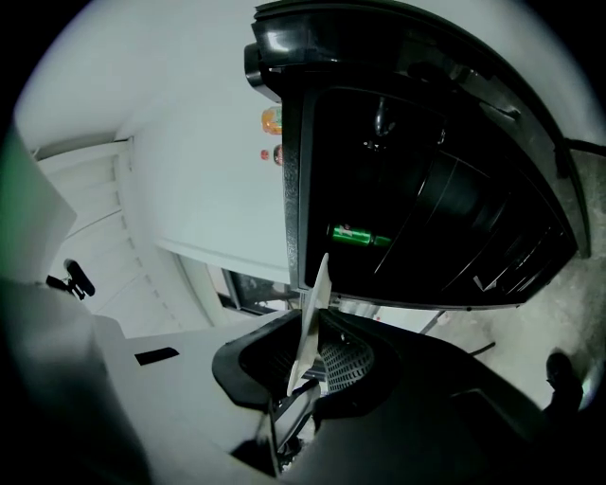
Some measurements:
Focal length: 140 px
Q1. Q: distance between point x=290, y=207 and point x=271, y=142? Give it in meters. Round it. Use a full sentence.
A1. The distance separating point x=290, y=207 and point x=271, y=142 is roughly 0.46 m.

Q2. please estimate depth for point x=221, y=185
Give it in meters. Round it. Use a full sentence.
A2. The depth of point x=221, y=185 is 0.60 m.

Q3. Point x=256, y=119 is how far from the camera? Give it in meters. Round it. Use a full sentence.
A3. Along the camera's viewing axis, point x=256, y=119 is 0.43 m out.

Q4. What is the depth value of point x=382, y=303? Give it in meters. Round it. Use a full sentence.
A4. The camera sees point x=382, y=303 at a depth of 0.29 m.

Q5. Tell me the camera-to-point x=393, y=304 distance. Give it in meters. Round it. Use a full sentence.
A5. The z-distance from the camera to point x=393, y=304 is 0.28 m.

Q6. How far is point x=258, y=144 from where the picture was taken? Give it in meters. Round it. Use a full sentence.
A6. From the lens, point x=258, y=144 is about 0.48 m away.

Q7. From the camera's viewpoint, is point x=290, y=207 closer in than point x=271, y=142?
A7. yes

